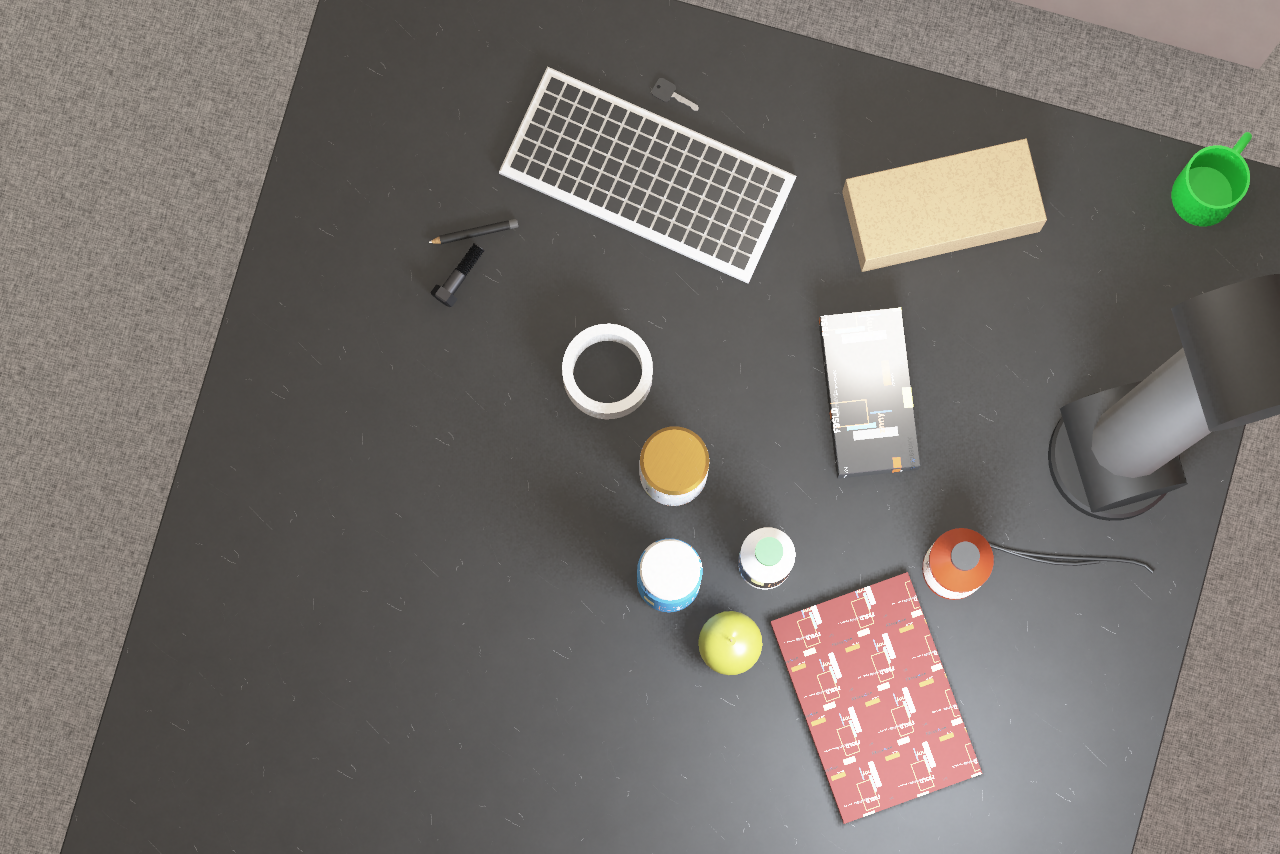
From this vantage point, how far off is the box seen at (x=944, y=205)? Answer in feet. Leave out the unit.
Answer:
12.9
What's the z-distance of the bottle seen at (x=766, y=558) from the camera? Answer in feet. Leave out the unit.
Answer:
12.5
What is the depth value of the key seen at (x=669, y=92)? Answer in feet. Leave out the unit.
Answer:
13.1
